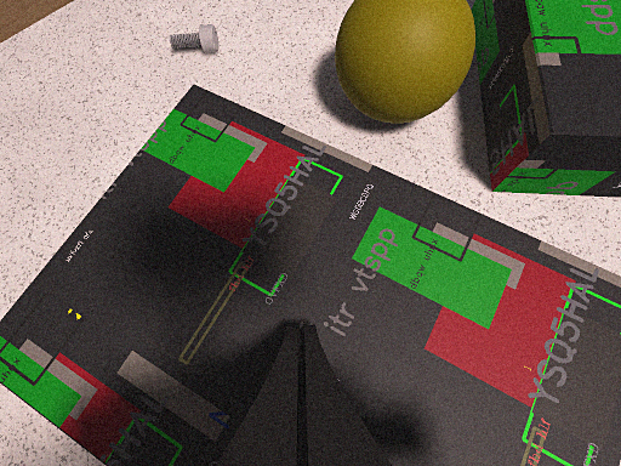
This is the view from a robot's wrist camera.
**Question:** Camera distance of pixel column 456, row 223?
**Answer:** 15.5 cm

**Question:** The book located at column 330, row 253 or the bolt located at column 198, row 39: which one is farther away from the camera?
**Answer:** The bolt

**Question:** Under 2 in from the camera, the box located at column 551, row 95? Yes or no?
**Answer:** No

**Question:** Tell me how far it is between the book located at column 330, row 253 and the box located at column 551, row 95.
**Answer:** 11.0 cm

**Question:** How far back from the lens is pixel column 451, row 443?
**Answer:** 12.7 cm

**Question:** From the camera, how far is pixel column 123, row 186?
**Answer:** 16.9 cm

